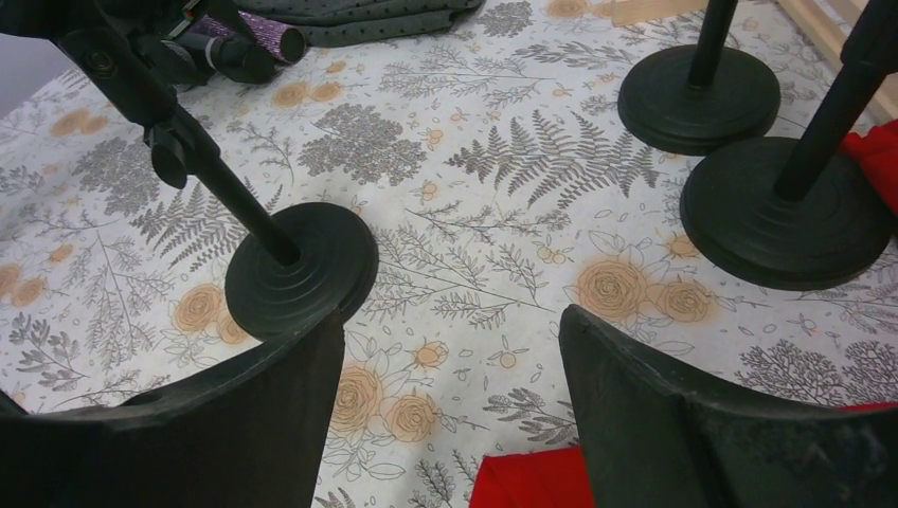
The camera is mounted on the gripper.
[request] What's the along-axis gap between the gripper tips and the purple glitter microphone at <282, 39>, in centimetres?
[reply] around 38.7 centimetres
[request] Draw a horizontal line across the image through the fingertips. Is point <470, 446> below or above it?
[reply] below
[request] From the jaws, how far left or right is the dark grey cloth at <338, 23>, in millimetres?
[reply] 123 millimetres left
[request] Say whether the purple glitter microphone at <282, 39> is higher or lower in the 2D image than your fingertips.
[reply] higher
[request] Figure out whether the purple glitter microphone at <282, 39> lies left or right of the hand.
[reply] left
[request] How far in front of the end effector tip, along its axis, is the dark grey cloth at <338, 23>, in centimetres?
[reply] around 42.2 centimetres
